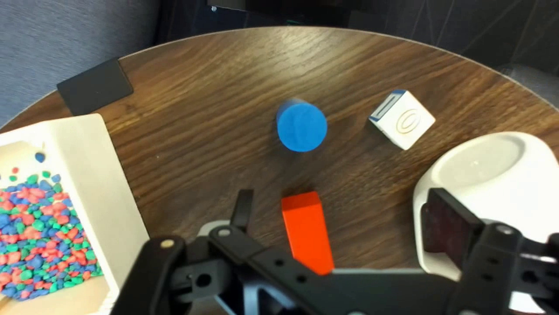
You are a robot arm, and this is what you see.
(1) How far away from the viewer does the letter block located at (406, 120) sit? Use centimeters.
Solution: 22.4 cm
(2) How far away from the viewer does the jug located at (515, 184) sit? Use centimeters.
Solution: 19.0 cm
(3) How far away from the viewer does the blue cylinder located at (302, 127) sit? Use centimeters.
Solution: 19.2 cm
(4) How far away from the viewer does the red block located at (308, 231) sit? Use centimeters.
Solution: 24.0 cm
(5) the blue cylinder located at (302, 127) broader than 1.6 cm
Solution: Yep
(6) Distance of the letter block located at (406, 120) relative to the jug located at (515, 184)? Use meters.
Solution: 0.074 m
